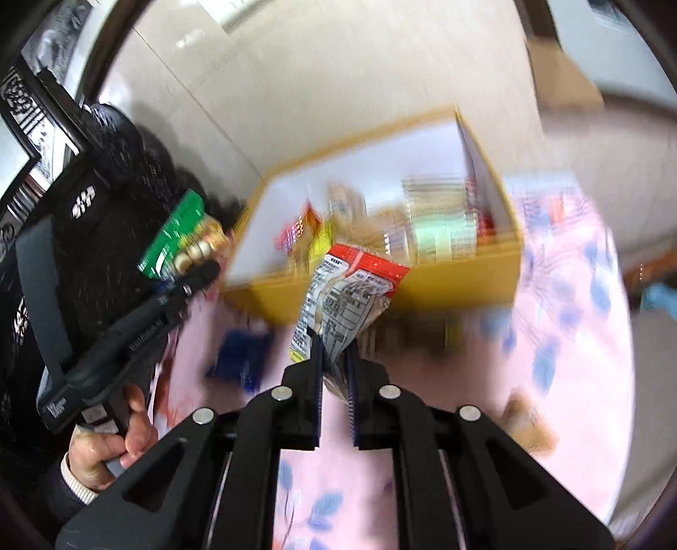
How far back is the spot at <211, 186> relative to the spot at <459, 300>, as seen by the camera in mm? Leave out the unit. 264
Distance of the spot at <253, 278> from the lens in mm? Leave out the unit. 340
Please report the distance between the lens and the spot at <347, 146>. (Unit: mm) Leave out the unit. 348
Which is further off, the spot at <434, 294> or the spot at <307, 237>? spot at <307, 237>
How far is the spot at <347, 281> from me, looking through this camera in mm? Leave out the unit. 131
